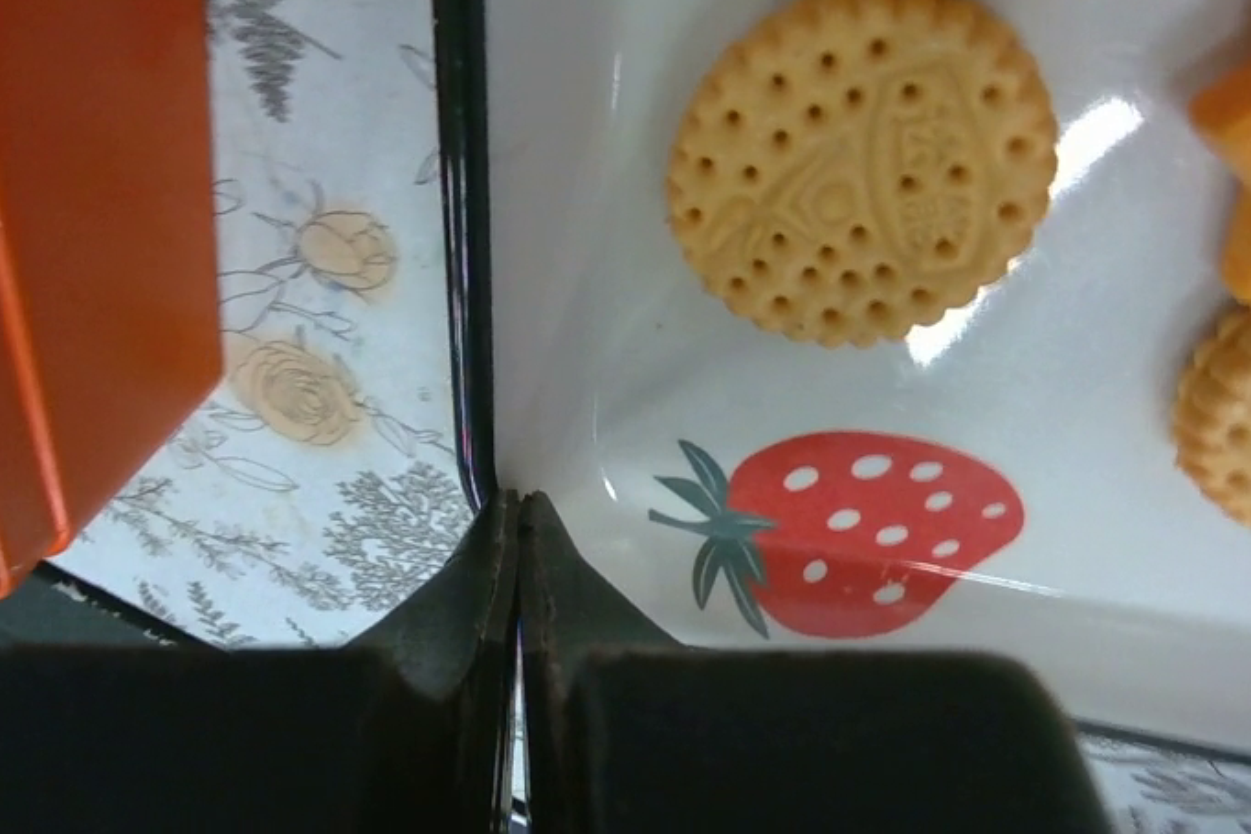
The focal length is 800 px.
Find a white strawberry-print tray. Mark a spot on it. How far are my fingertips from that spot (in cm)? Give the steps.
Where the fingertips would meet: pixel (520, 500), depth ≈ 14.9 cm
White strawberry-print tray: pixel (919, 493), depth ≈ 14.6 cm
Ahead = object depth - fingertip depth = 14.6 - 14.9 = -0.3 cm
Right of the fingertips ≈ 7.4 cm
Down from the fingertips ≈ -0.1 cm
Distance = sqrt(ahead^2 + right^2 + down^2) = sqrt((-0.3)^2 + 7.4^2 + (-0.1)^2) = 7.4 cm
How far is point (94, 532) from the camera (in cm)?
22.2
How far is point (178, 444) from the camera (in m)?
0.189
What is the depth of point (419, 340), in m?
0.152
